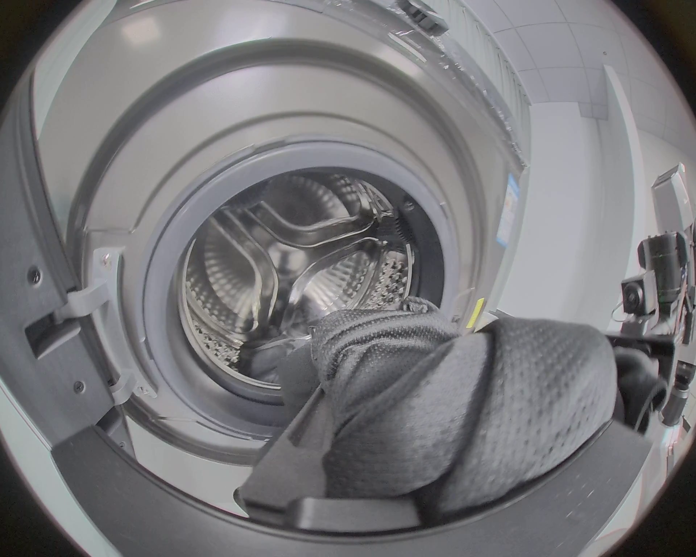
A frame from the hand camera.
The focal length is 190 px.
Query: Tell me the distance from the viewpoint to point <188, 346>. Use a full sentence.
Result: In this image, the depth of point <188, 346> is roughly 14.2cm.
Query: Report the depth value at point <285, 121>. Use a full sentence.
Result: The z-distance from the camera to point <285, 121> is 9.5cm.
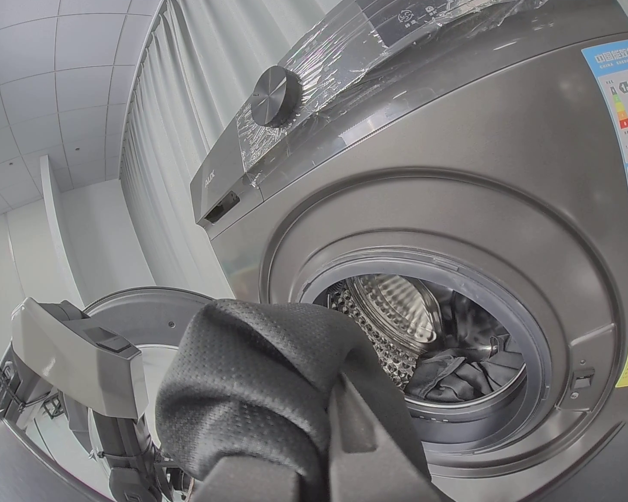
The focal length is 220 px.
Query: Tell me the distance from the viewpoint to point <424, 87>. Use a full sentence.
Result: In this image, the depth of point <424, 87> is roughly 11.8cm.
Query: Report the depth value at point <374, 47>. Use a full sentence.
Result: The z-distance from the camera to point <374, 47> is 12.0cm.
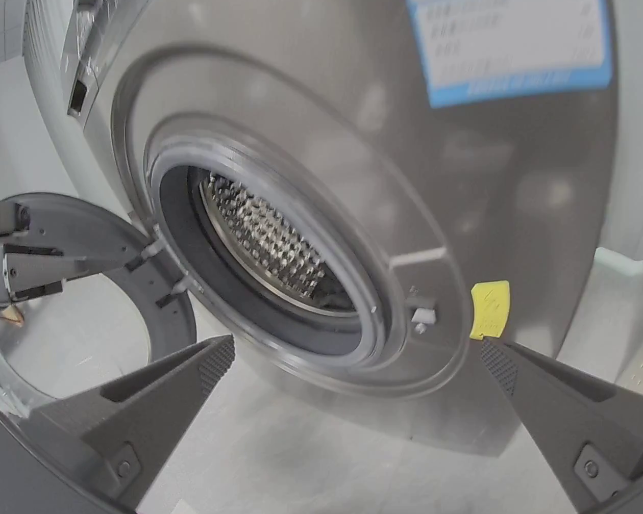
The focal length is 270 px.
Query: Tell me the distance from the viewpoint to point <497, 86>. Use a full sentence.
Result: In this image, the depth of point <497, 86> is roughly 6.5cm.
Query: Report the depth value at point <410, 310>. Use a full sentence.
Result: The z-distance from the camera to point <410, 310> is 18.7cm.
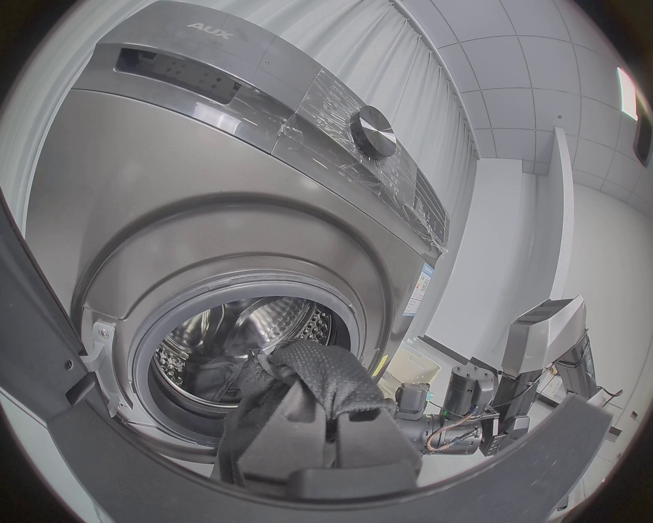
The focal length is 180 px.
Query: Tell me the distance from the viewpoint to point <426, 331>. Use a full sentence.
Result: In this image, the depth of point <426, 331> is roughly 217.8cm.
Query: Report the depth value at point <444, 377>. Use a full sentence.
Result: The z-distance from the camera to point <444, 377> is 130.8cm.
